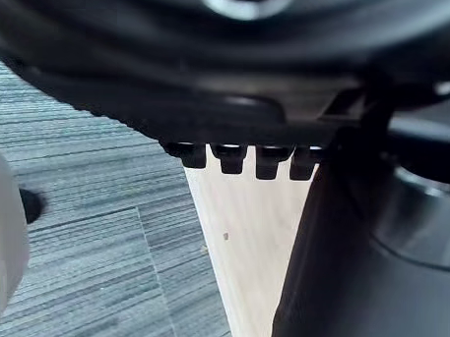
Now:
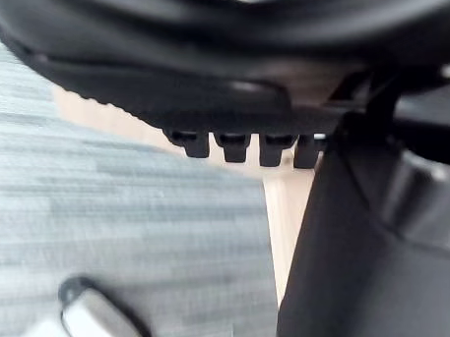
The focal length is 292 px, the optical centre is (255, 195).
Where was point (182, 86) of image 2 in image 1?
on the gripper
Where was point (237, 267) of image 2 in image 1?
[145, 161]
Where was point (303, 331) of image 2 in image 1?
on the gripper
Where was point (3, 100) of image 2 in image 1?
out of view
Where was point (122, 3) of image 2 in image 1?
moved
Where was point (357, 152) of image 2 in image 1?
on the gripper
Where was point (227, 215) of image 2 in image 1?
hidden
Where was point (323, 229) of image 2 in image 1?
on the gripper
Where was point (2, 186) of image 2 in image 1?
out of view
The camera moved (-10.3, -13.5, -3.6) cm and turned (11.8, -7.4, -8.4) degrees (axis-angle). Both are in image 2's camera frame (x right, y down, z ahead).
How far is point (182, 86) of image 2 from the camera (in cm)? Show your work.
In image 1: it moves with the camera, so can't triangulate
Depth by eye ≈ 5.2 cm
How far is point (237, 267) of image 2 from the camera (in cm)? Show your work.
In image 1: (145, 161)
Lens distortion: small
With the camera's turn undone = (145, 161) rotated by (-11.8, 7.4, 8.4) degrees = (188, 209)
Parallax in y = 209 − 267 = -58 px
Pixels from centre = 209 − 195 = 14 px
Depth = (focal length × move down − pixels from centre × move ahead) / parallax = (292 × (-13.5) − 14 × (-3.6)) / (-58) = (-3942 − (-50.4)) / (-58) = -3891.6 / (-58) = 67.1 cm
